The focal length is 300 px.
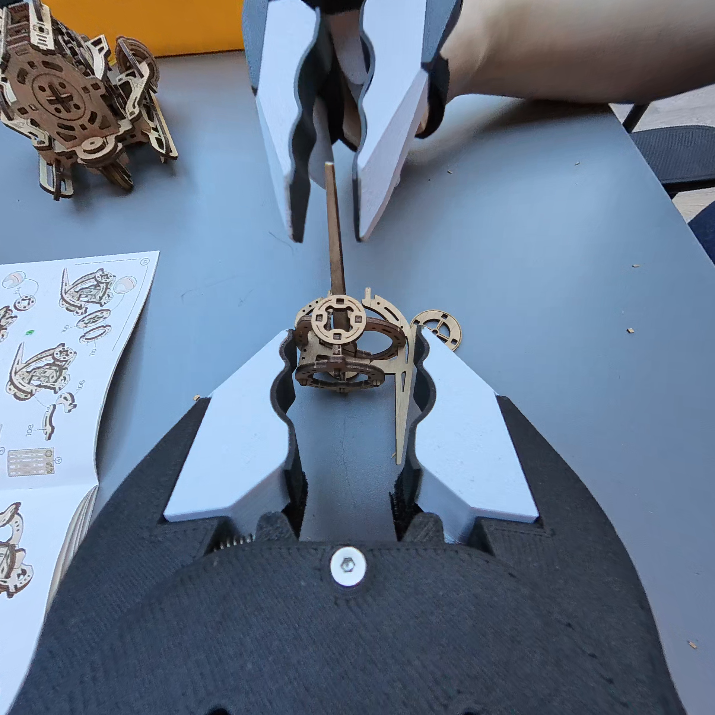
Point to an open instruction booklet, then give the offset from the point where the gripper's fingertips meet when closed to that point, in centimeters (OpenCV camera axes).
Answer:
[57, 367], offset (-16.7, 2.0, 1.5)

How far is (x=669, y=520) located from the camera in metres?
0.131

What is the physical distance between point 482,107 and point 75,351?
347 millimetres

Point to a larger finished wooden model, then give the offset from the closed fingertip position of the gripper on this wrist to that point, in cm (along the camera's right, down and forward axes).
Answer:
(73, 96), offset (-18.3, -15.4, 4.1)

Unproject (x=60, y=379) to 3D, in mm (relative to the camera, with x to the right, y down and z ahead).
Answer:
(-162, 12, 164)

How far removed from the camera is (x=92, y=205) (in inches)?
9.15

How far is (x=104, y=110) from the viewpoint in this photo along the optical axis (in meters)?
0.205

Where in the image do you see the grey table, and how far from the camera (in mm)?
(542, 308), 175 mm

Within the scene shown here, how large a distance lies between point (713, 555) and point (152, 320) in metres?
0.303

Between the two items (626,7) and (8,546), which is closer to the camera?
(8,546)

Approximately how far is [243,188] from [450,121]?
0.583 feet

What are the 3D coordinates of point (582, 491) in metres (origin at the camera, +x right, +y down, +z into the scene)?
(0.049, 0.029, 0.065)

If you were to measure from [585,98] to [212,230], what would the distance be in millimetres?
306

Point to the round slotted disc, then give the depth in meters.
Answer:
(338, 317), 0.125 meters

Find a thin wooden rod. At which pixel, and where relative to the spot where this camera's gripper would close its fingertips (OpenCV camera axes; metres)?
(333, 231), offset (-0.009, -0.038, -0.028)

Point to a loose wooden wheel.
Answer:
[439,329]

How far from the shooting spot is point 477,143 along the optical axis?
235mm

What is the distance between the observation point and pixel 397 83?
0.379 ft

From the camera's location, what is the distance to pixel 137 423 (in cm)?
16.2

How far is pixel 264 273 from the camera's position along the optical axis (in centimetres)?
19.8

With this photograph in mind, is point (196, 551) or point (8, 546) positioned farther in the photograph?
point (8, 546)

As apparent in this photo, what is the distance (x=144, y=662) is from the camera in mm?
41

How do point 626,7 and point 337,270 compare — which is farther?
point 626,7
